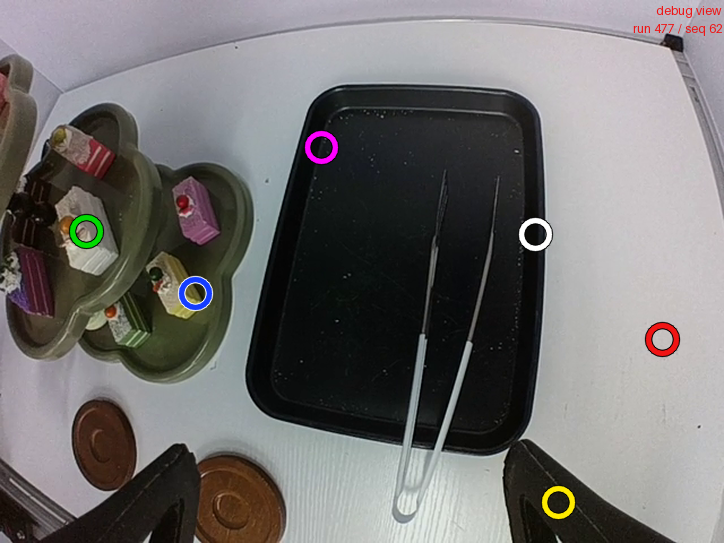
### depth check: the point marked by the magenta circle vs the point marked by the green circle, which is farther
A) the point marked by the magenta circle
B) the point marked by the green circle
A

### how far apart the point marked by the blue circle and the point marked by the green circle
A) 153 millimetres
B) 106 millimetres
A

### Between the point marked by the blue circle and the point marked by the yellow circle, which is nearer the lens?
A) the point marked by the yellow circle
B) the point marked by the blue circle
A

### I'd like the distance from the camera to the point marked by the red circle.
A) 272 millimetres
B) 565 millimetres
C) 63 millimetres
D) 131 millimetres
A

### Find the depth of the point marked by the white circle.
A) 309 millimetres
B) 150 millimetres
A

